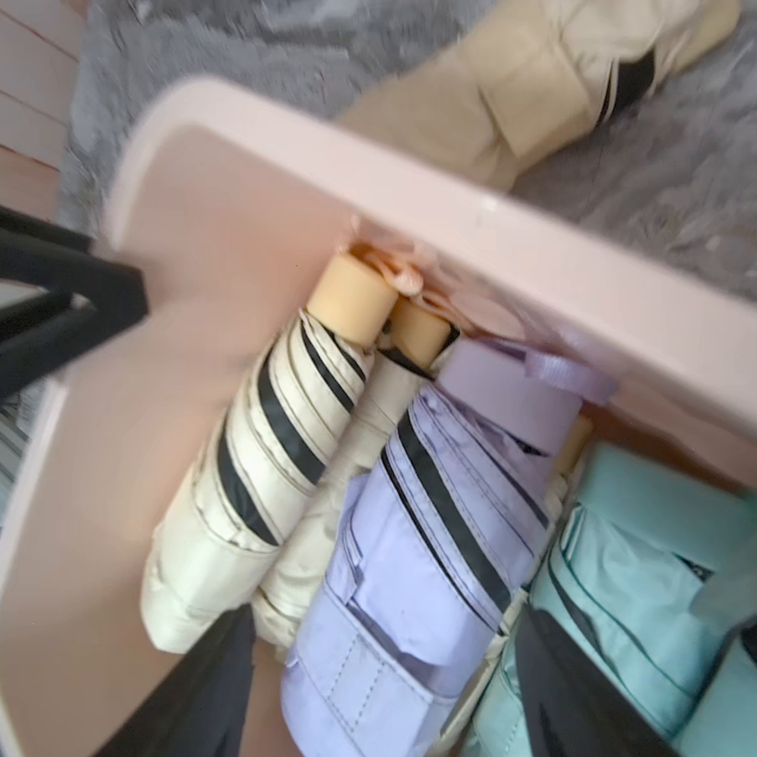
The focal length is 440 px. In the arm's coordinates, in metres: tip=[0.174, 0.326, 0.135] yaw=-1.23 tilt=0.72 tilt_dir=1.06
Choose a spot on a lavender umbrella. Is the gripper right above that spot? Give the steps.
Lavender umbrella: at (431, 485)
Going straight down, the gripper lands at: (460, 571)
Gap right in the image ≈ -0.009 m
Gap up in the image ≈ 0.022 m
Image right, in the arm's axes = (cos(yaw), sin(yaw)) = (cos(-1.23), sin(-1.23)) = (0.334, -0.942)
Image up, in the arm's axes = (-sin(yaw), cos(yaw)) = (0.942, 0.334)
Move = gap right × image right + gap up × image up = -0.009 × (0.334, -0.942) + 0.022 × (0.942, 0.334) = (0.018, 0.016) m
Target = tip + move = (0.174, 0.326) + (0.018, 0.016) = (0.192, 0.342) m
Distance to move = √(0.018² + 0.016²) = 0.024 m
Lined up (within 0.02 m)? 0.024 ≥ 0.02, so no
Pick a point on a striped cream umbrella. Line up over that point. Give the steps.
Striped cream umbrella: at (262, 458)
Going straight down, the gripper lands at: (460, 571)
Gap right in the image ≈ -0.064 m
Gap up in the image ≈ 0.029 m
Image right, in the arm's axes = (cos(yaw), sin(yaw)) = (cos(-1.23), sin(-1.23)) = (0.334, -0.942)
Image up, in the arm's axes = (-sin(yaw), cos(yaw)) = (0.942, 0.334)
Move = gap right × image right + gap up × image up = -0.064 × (0.334, -0.942) + 0.029 × (0.942, 0.334) = (0.006, 0.070) m
Target = tip + move = (0.174, 0.326) + (0.006, 0.070) = (0.180, 0.396) m
Distance to move = √(0.006² + 0.070²) = 0.070 m
Lined up to begin with (within 0.02 m)? 0.070 ≥ 0.02, so no
